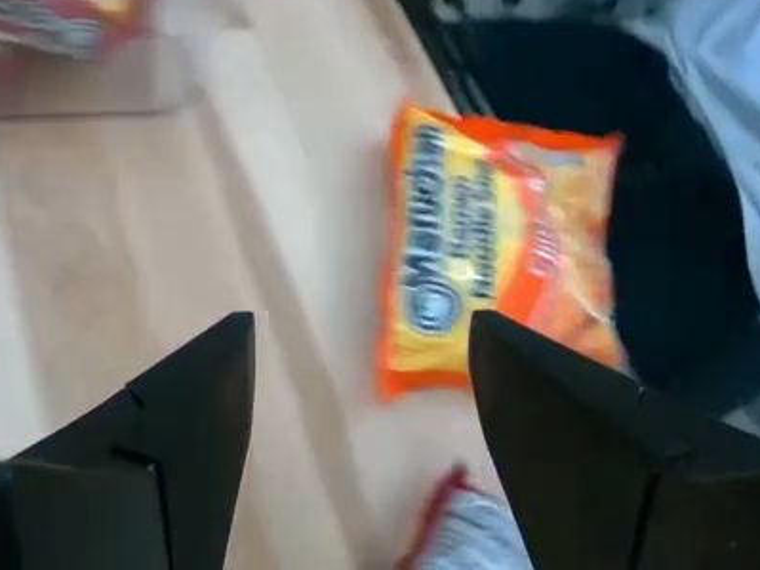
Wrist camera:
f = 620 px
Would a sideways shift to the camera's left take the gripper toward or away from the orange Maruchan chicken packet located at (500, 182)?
away from
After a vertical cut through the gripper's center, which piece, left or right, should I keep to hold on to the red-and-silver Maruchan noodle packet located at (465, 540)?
right
